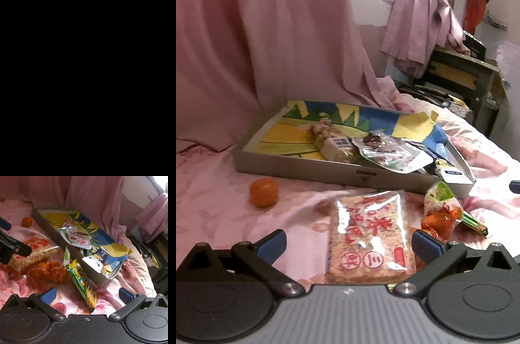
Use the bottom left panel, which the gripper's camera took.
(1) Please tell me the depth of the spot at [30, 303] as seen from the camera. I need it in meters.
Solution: approximately 0.075 meters
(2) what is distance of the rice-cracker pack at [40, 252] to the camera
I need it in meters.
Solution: approximately 0.170 meters
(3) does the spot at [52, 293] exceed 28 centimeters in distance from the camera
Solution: no
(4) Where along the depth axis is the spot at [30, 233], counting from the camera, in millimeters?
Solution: approximately 218 millimeters
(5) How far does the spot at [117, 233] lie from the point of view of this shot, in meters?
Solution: approximately 0.470 meters
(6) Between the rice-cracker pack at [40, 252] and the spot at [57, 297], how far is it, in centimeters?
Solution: approximately 9.1 centimeters
